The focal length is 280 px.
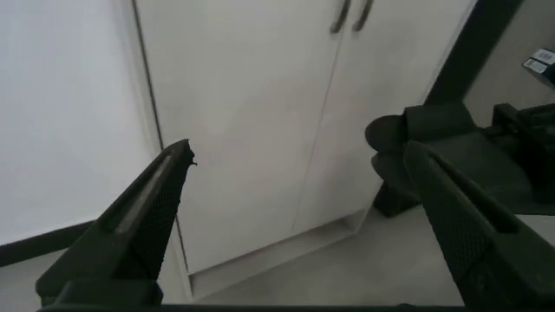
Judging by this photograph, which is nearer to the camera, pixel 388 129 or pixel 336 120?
pixel 388 129

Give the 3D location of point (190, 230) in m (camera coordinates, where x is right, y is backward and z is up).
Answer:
(-0.131, -0.433, -0.109)

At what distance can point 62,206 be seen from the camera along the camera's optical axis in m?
0.571

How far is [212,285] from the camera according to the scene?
64.9 cm

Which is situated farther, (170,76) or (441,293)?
(441,293)

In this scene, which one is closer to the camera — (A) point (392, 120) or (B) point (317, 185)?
(A) point (392, 120)

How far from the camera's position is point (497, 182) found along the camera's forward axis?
200 mm

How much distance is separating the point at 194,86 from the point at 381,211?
769mm

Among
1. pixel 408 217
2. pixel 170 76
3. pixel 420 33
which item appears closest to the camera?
pixel 170 76

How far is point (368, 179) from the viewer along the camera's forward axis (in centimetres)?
62.9

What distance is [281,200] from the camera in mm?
510

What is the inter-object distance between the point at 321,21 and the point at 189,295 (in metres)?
0.547

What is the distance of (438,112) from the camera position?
0.255 meters

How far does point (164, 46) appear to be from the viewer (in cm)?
25.8

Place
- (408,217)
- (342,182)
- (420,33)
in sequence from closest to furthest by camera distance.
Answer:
(420,33)
(342,182)
(408,217)

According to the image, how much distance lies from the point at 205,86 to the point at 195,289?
51.1 centimetres

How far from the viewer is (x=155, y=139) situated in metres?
0.309

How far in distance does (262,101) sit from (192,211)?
0.615ft

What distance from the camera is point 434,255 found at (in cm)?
80.9

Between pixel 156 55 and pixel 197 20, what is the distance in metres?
0.049

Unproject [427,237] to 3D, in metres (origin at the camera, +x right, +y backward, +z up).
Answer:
(0.461, -0.850, -0.236)

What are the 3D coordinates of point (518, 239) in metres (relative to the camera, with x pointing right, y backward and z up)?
(0.065, -0.075, -0.022)

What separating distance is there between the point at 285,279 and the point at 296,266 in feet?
0.151
